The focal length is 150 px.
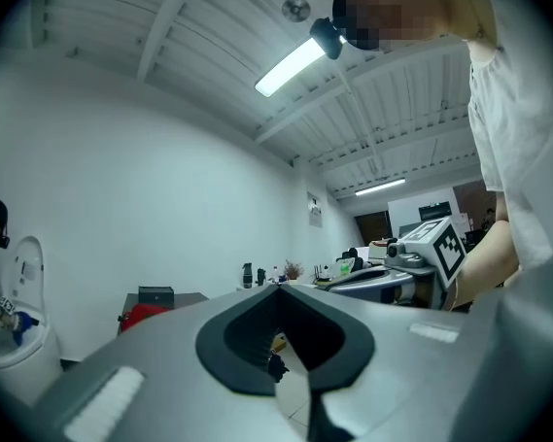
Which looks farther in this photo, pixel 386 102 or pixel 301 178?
pixel 301 178

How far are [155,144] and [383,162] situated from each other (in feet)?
11.994

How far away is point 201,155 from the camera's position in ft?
4.321

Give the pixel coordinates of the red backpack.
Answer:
(135, 316)

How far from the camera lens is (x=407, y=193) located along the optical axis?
9.739ft

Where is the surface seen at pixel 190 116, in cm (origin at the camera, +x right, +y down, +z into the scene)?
(-93.2, -115.1, 124.8)

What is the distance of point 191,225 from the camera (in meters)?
1.173

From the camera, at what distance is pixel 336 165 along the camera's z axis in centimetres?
253.0

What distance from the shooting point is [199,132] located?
1.317 metres

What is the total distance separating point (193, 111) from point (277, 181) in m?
1.440

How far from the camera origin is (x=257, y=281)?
1538mm

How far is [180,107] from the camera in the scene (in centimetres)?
115.3

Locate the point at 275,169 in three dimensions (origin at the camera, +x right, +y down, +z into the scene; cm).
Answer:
(-1.2, -79.2, 217.1)

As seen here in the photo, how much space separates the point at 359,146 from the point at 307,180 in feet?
3.590

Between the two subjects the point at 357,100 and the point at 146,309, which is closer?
the point at 146,309

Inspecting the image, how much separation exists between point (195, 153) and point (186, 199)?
497mm

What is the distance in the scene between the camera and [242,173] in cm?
168.1

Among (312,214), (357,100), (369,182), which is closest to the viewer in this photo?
(357,100)
